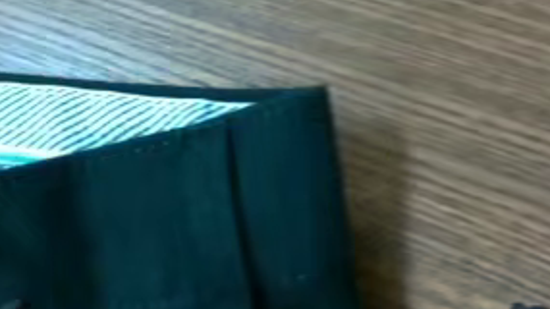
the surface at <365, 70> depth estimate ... 14.9 centimetres
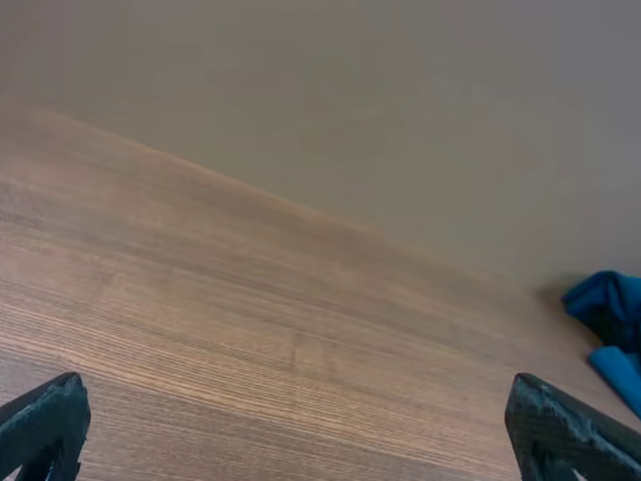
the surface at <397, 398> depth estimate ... 37.3 centimetres
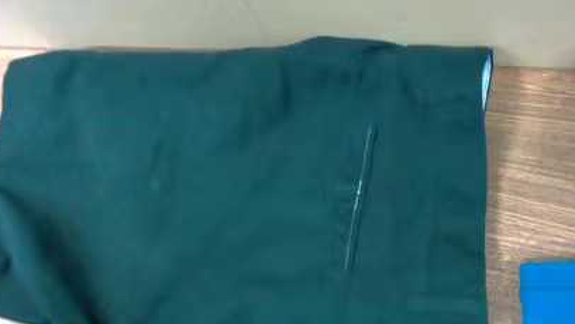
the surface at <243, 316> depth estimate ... 35.9 centimetres
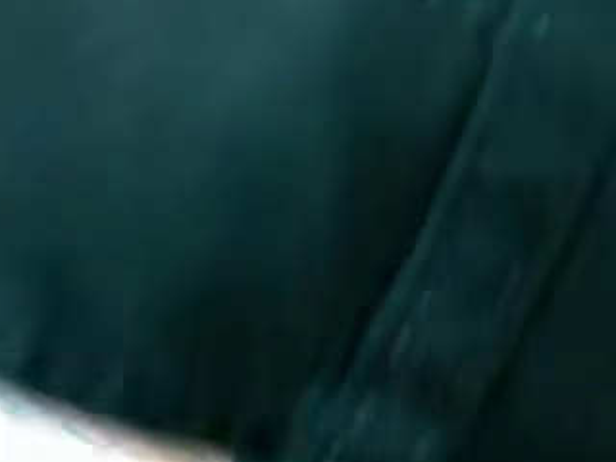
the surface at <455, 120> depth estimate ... 11.7 centimetres
